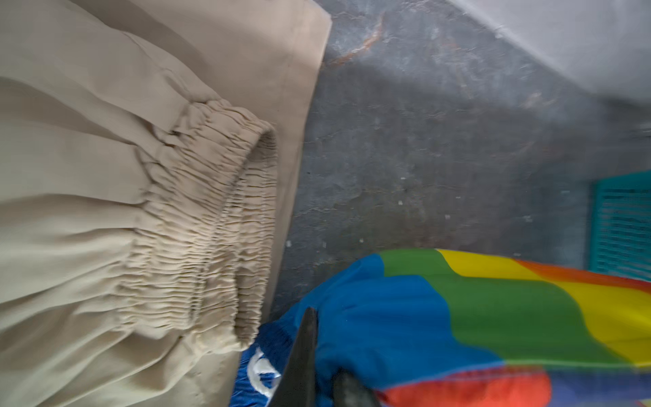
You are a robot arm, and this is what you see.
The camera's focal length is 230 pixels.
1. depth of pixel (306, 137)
19.6 centimetres
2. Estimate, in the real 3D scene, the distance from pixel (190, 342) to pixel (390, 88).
25.3 centimetres
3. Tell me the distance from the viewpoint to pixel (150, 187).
11.6 centimetres
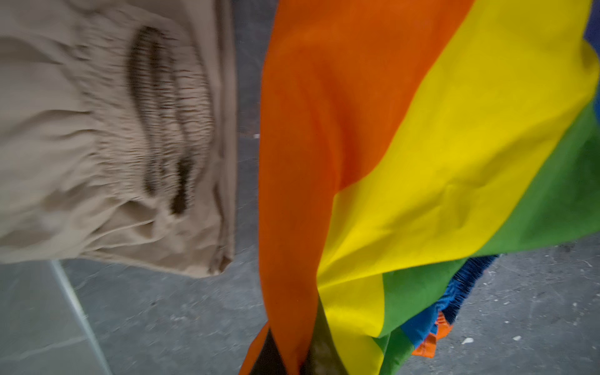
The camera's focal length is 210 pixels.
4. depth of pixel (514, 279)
21.6 centimetres
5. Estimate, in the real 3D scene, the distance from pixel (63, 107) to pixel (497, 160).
28.9 centimetres
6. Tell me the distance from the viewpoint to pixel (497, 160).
13.1 centimetres
